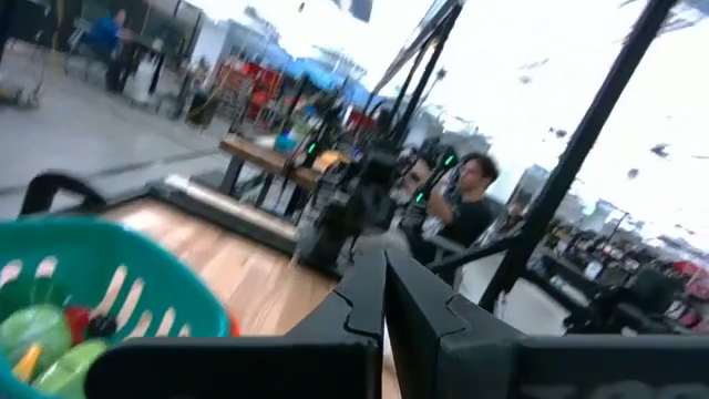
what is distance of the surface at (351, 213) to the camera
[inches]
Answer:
Roughly 22.6 in.
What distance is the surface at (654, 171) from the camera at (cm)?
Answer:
Roughly 424.3 cm.
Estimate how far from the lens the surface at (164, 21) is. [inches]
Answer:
Roughly 183.9 in.
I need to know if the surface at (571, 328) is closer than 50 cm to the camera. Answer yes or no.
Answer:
No.
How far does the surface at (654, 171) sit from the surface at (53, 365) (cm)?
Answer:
Roughly 551.0 cm.
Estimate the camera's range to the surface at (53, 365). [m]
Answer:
Roughly 0.265 m.
